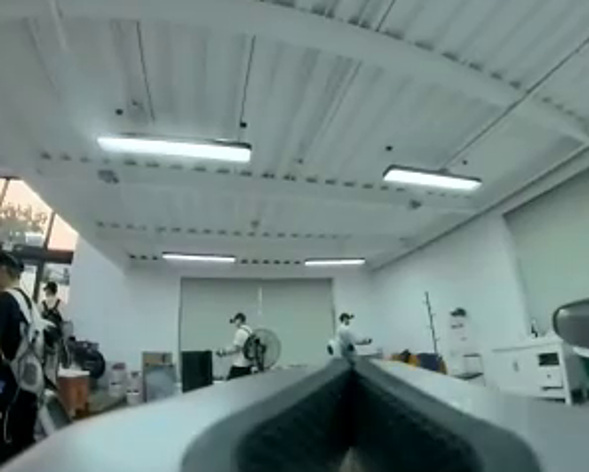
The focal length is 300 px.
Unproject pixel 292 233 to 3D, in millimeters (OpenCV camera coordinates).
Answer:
(-35, -45, 4663)

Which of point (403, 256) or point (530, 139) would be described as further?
point (403, 256)

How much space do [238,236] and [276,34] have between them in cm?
350.1

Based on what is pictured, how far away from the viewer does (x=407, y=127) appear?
2436 mm

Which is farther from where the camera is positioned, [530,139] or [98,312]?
[98,312]

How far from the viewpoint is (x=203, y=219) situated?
4.145 meters

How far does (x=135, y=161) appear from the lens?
2880 millimetres

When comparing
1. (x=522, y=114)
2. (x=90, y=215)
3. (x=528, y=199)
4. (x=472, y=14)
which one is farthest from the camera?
(x=90, y=215)

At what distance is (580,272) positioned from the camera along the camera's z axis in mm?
2417

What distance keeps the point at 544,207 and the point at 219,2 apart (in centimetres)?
400.2

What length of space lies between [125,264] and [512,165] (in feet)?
19.920

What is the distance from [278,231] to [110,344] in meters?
3.489

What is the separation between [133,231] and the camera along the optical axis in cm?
438.8

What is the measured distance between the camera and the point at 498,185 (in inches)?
132.26

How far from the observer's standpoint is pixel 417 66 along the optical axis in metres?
1.628

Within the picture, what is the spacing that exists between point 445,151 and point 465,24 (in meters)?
1.491

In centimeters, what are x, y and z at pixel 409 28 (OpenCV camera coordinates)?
(68.8, -132.0, 152.9)

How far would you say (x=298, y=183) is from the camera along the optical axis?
330.2 centimetres

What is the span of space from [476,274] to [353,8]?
3933mm

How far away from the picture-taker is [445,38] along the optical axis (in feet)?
5.113

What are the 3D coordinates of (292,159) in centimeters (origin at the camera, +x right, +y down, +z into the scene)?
(-3.2, -75.9, 292.3)

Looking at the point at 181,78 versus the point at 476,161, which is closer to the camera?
the point at 181,78

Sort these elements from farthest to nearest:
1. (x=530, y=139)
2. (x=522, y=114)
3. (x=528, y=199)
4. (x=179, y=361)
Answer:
1. (x=179, y=361)
2. (x=528, y=199)
3. (x=530, y=139)
4. (x=522, y=114)
